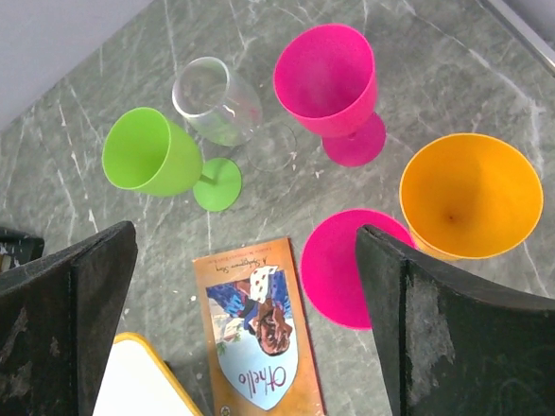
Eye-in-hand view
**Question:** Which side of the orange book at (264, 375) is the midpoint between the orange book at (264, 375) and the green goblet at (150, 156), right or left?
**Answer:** left

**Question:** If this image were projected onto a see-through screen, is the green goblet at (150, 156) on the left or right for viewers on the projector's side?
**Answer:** left

